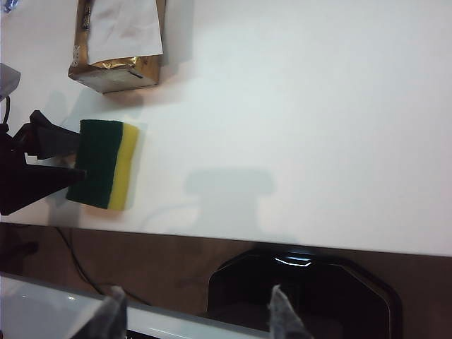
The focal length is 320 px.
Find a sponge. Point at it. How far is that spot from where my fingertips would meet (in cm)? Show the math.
Where the fingertips would meet: pixel (200, 293), depth ~ 9.6 cm
Sponge: pixel (107, 141), depth ~ 37.9 cm
Forward = object depth - fingertip depth = 37.9 - 9.6 = 28.3 cm
Right of the fingertips ~ -13.5 cm
Down from the fingertips ~ -6.9 cm
Straight-line distance = sqrt(forward**2 + right**2 + down**2) = sqrt(28.3**2 + (-13.5)**2 + (-6.9)**2) = 32.1 cm
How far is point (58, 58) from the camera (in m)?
0.493
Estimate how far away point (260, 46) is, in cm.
33.2
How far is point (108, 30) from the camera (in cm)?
35.6
